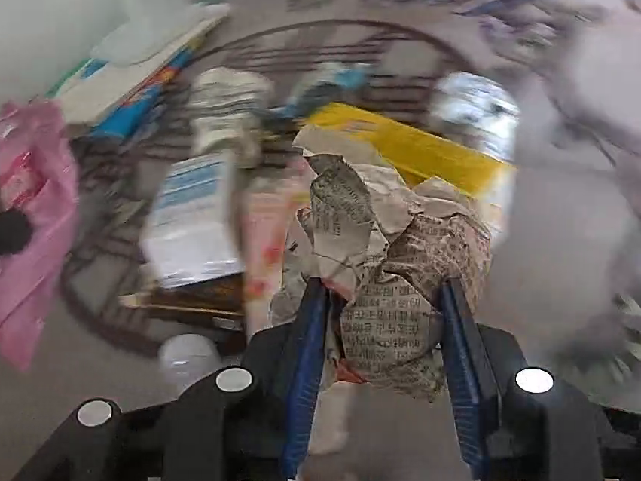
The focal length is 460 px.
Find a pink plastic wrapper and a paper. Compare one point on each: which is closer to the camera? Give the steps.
Pink plastic wrapper: pixel (7, 292), depth ≈ 16.3 cm
Paper: pixel (383, 242), depth ≈ 11.6 cm
Compare the depths: 11.6 < 16.3
Closer: paper
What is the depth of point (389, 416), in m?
0.211
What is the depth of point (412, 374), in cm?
11.5
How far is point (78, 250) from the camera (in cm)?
34.0
